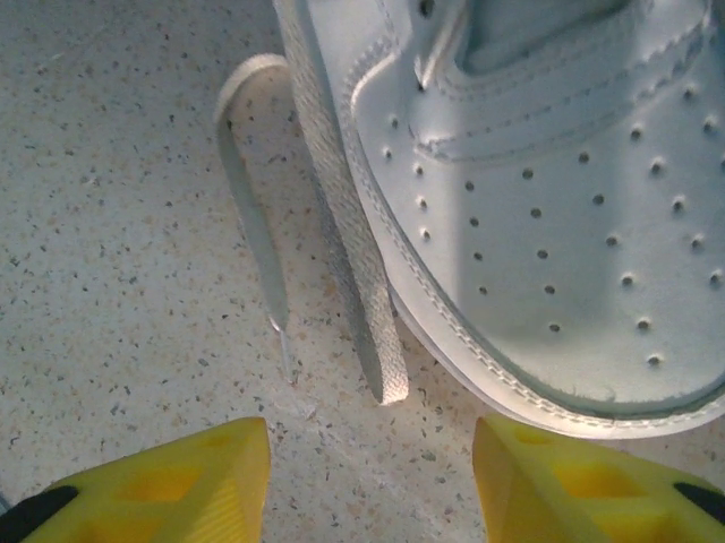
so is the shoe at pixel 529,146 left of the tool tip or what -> No.
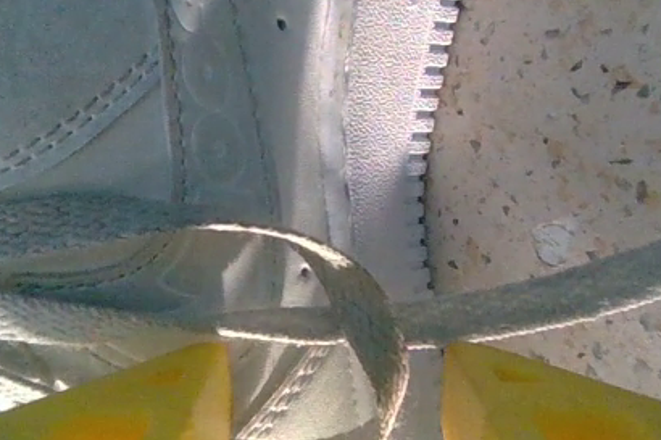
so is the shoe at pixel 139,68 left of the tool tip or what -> Yes.
